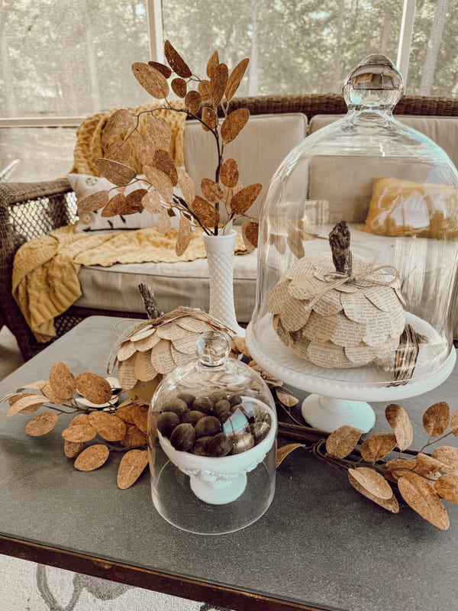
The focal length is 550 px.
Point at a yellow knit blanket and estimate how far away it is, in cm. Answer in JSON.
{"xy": [77, 250], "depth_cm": 167.5}
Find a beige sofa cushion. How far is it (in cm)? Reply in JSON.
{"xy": [246, 149], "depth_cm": 189.7}
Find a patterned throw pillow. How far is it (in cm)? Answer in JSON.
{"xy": [111, 221], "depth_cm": 186.9}
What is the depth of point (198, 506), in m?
0.754
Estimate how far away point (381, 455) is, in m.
0.778
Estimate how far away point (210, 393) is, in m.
0.733
